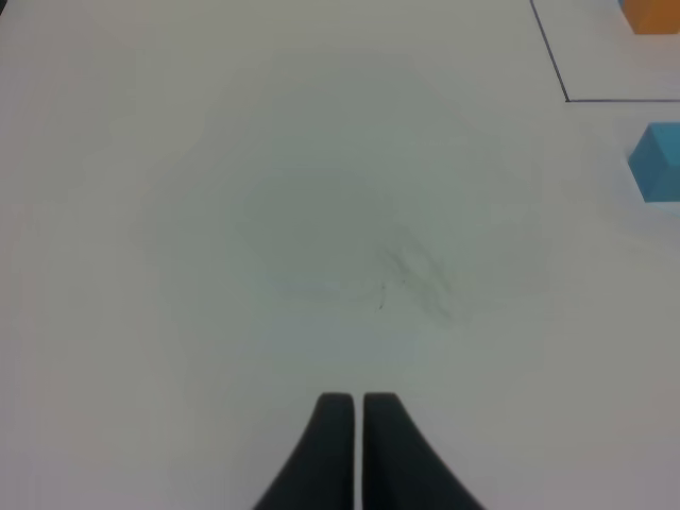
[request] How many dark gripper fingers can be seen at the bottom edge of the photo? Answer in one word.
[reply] Two
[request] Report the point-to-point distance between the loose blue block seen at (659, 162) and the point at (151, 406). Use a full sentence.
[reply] The straight-line distance between the loose blue block seen at (659, 162) and the point at (151, 406) is 360 mm.
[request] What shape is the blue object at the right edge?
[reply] It looks like a cube or box, cut off by the edge of the photo.
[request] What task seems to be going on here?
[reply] Picking up or moving blocks
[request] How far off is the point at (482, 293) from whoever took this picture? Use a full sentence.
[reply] In this image, the depth of the point at (482, 293) is roughly 413 mm.
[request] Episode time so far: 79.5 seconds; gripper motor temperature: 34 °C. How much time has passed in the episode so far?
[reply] So far, 79.5 seconds have passed in the episode.
